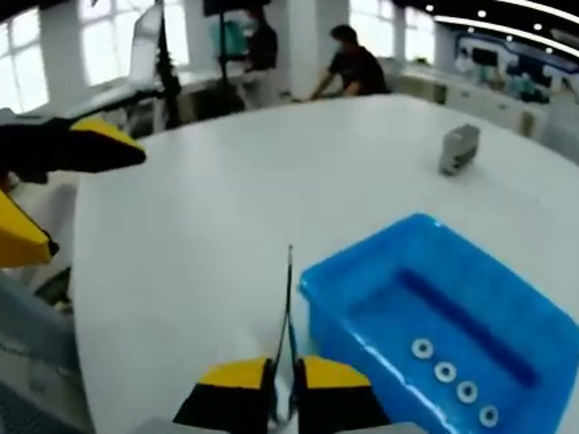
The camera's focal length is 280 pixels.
Q1. How far into the scene is the blue container at pixel <450, 332>, counting from the camera (inches)? Return JSON.
A1. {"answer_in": 6.6}

Q2. What's nearer the camera in this picture, point <503, 293> or point <238, 190>? Return JSON.
A2. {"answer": "point <503, 293>"}

Q3. Tell me how far it is between the blue container at pixel <450, 332> and point <189, 153>. [inches] Return JSON.
A3. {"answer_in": 18.7}

Q4. Compute the depth of point <189, 153> in camera coordinates. [inches] Return JSON.
A4. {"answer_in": 18.8}

Q5. How much distance separates the camera from point <117, 122> (inches)? Return JSON.
A5. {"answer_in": 73.6}

Q6. Determine whether point <449, 89> is positioned at a distance of less than 200 inches from the camera. Return JSON.
A6. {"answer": true}

Q7. Out of point <116, 272> and point <144, 185>, which is closer in? Return JSON.
A7. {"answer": "point <116, 272>"}

